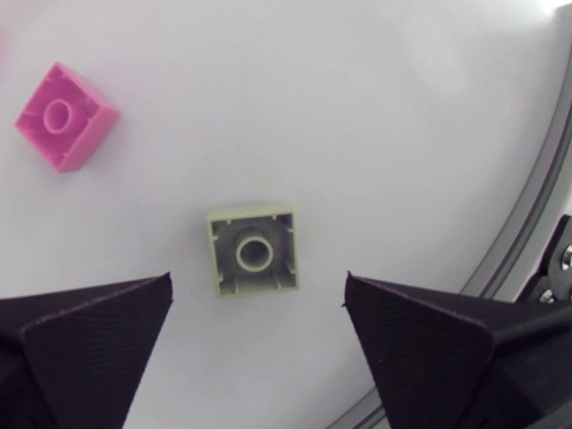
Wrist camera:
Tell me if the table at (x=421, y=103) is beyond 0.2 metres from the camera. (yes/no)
No.
